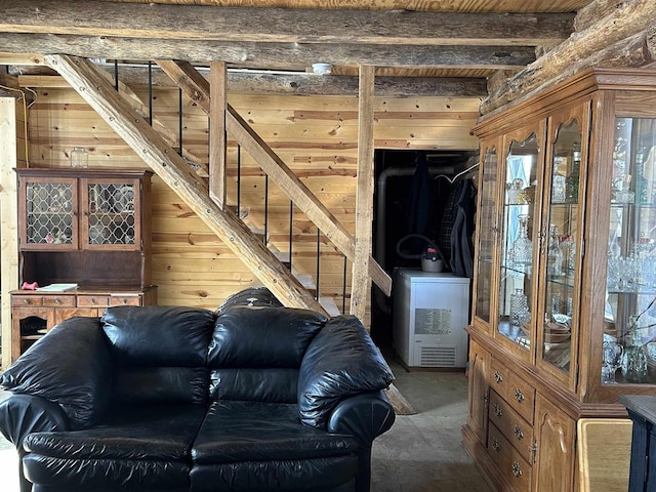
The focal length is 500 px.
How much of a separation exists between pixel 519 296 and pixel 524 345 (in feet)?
0.90

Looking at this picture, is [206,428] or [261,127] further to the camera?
[261,127]

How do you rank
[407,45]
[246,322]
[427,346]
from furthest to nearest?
[427,346] → [407,45] → [246,322]

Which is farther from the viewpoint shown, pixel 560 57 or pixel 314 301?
pixel 314 301

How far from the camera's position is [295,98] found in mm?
4941

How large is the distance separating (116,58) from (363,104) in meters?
1.77

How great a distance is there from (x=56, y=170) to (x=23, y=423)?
2.80 metres

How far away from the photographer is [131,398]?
8.59 ft

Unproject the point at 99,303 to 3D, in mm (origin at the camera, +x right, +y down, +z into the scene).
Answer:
(-2003, 509, 4348)

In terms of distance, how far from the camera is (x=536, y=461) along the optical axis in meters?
2.21

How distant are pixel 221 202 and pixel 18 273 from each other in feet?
7.53

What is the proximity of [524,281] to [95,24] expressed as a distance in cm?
276

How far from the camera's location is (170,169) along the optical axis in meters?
3.50

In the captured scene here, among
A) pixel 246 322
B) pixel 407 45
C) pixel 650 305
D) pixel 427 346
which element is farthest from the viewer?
pixel 427 346

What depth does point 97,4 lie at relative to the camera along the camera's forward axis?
2.84m

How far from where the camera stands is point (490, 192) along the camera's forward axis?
291 cm

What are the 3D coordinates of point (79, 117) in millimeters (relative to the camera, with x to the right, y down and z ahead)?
(-2437, -1261, 4855)

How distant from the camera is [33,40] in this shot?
10.8 feet

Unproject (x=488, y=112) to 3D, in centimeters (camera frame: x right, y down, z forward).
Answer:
(142, -118, 438)

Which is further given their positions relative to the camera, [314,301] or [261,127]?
[261,127]

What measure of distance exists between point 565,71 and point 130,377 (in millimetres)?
3063

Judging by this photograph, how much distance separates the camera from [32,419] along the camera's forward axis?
7.18 ft

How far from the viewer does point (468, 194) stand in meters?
4.69
